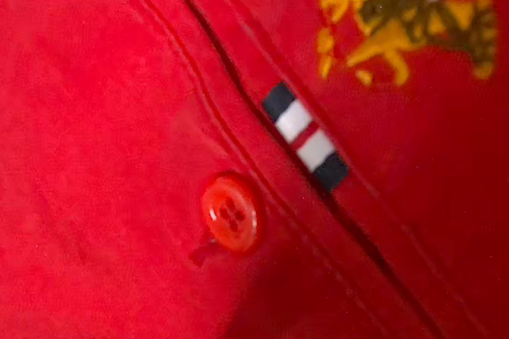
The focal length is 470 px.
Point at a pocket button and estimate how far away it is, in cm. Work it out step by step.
Location: (232, 213)
Endpoints: (232, 173), (232, 252)
Size in pixels = 252 - 173 = 79 px
Actual size ≈ 1.6 cm
Distance = focal length · actual size / size in pixels = 470 · 1.6 / 79 = 9.5 cm
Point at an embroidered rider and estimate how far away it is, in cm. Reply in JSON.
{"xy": [410, 8], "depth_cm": 8.2}
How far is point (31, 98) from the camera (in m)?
0.119
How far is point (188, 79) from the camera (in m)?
0.099
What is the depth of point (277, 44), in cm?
9.0
